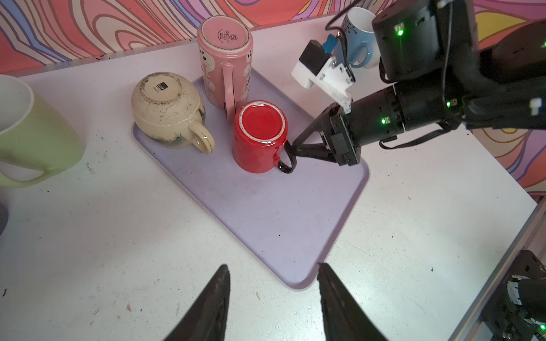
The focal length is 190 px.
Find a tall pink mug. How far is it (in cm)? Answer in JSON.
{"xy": [225, 59], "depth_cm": 28.4}
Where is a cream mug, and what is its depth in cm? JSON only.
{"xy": [165, 108], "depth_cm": 25.9}
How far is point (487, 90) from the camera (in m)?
0.164
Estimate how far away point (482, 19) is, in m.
0.461
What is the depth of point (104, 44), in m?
0.387
